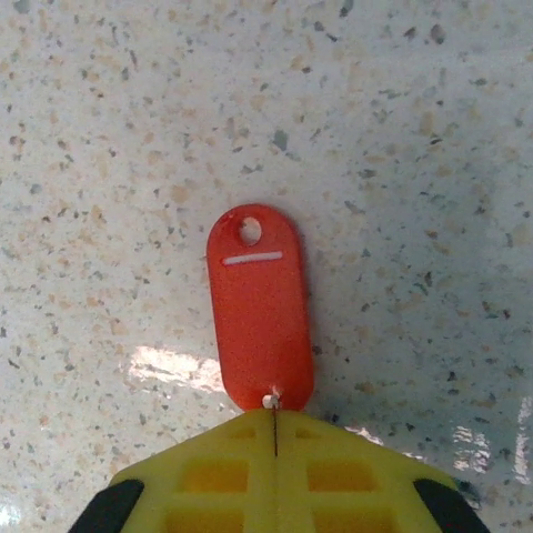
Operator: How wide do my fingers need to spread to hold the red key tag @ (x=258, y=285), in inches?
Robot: 0.8 inches
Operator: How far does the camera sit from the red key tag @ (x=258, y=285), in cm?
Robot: 9.6 centimeters
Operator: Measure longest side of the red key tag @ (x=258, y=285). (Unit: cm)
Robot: 4.4 centimeters
